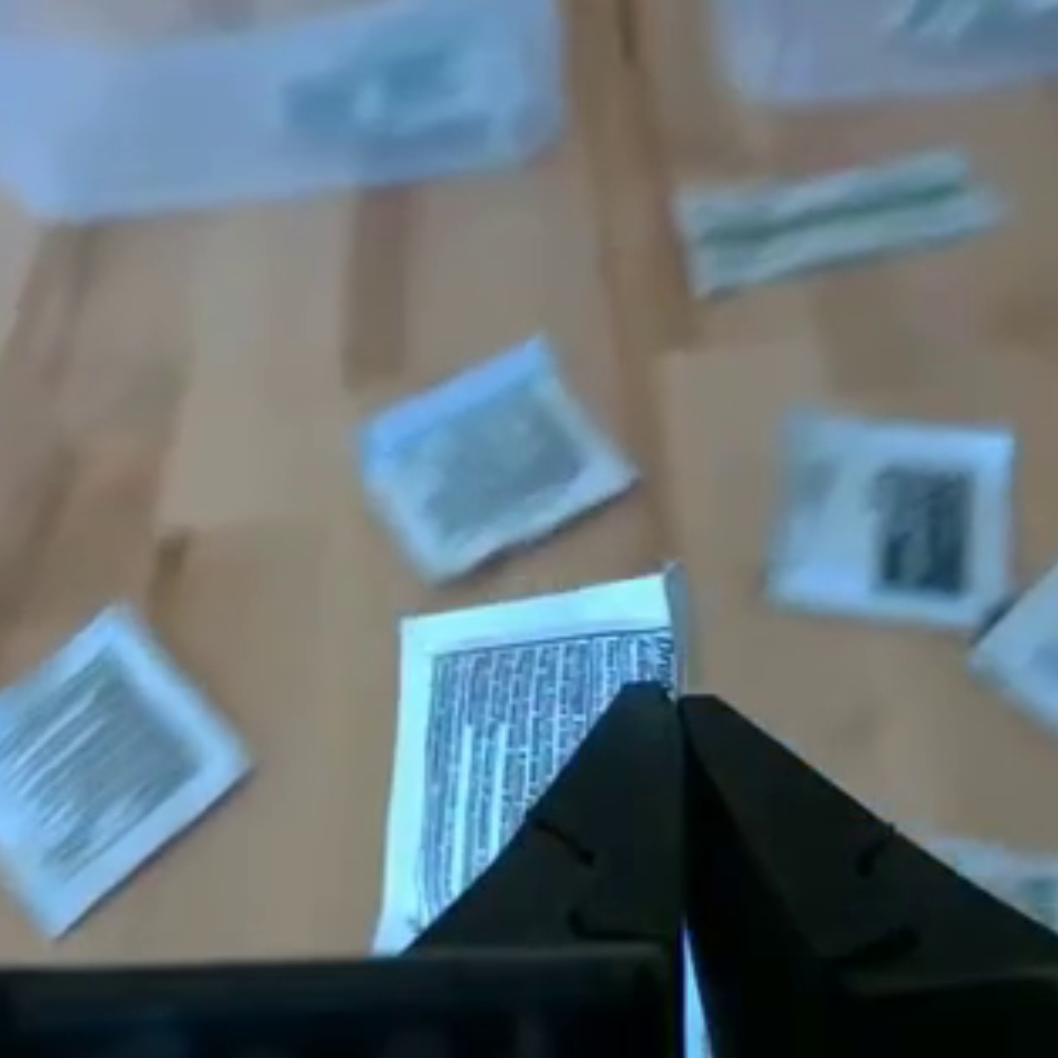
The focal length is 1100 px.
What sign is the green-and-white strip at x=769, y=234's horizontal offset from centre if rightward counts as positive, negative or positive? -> Positive.
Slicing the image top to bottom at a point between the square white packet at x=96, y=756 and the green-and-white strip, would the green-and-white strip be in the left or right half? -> Right.
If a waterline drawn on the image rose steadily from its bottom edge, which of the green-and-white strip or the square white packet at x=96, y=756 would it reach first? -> The square white packet.
